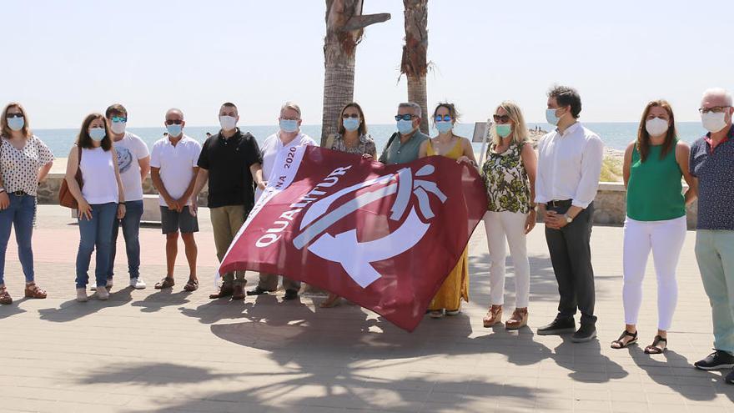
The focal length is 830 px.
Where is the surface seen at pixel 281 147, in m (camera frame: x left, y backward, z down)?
(0.89, -8.61, -0.62)

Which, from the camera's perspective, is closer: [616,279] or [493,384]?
[493,384]

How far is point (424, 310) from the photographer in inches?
260

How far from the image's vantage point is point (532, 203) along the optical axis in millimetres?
7203

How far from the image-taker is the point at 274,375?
19.4 feet

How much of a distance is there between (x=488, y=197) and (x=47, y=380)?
12.7 feet

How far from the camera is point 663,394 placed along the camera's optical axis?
536 cm

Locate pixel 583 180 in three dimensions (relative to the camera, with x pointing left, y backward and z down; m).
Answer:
(-1.71, -6.54, -0.20)

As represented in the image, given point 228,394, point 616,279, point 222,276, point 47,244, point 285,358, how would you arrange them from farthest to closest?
point 47,244
point 616,279
point 222,276
point 285,358
point 228,394

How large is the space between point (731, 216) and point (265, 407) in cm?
339

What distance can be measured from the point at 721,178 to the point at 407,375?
8.47 ft

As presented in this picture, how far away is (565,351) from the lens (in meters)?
6.50

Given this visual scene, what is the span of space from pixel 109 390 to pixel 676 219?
4238 millimetres

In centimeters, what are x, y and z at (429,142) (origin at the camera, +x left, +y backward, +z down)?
(-59, -779, -61)

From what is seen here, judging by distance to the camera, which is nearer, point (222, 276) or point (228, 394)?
point (228, 394)

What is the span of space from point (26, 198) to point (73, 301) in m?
1.20

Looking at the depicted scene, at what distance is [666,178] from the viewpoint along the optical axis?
20.1 ft

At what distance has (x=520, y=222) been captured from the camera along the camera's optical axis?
7.19m

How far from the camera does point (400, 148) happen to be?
796cm

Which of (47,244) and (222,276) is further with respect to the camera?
(47,244)

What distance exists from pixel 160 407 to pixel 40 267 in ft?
21.7

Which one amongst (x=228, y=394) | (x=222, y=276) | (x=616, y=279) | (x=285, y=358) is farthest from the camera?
(x=616, y=279)

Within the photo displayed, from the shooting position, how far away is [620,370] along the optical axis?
595 cm
